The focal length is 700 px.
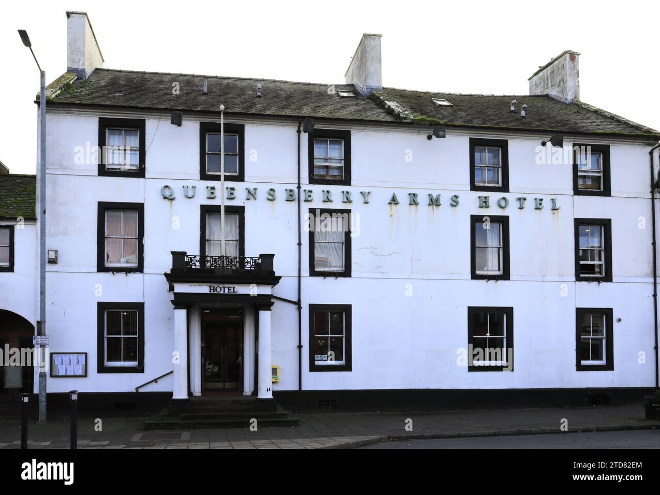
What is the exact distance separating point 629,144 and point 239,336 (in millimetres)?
14836

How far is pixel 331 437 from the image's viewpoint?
16.7 metres

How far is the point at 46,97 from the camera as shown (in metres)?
20.6

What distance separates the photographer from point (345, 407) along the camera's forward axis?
71.4 feet

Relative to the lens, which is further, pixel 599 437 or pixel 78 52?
pixel 78 52

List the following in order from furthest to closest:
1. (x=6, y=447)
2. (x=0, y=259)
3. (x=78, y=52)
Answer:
1. (x=78, y=52)
2. (x=0, y=259)
3. (x=6, y=447)

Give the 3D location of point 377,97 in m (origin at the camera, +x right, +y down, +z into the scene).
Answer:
(1.70, -5.43, 25.32)

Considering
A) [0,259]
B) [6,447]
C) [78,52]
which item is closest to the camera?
[6,447]

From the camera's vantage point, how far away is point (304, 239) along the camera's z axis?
22.0 m

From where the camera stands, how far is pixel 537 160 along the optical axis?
2362 cm

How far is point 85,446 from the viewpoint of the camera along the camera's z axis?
1549 cm

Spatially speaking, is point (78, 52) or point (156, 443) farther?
point (78, 52)

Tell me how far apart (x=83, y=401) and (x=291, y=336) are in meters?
6.36

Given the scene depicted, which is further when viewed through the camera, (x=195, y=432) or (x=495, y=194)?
(x=495, y=194)

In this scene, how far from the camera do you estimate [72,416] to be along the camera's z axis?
528 inches

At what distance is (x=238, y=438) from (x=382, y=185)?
9.70m

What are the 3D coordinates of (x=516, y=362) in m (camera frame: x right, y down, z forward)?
(6.10, 3.76, 22.89)

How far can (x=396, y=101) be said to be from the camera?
995 inches

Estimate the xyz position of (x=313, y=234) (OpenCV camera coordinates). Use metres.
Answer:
(-0.51, -0.40, 22.13)

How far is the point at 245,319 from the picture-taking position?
69.7ft

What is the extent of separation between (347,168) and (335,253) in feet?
9.10

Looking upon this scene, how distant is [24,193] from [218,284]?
7.42 metres

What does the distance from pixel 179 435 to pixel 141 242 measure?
6504 millimetres
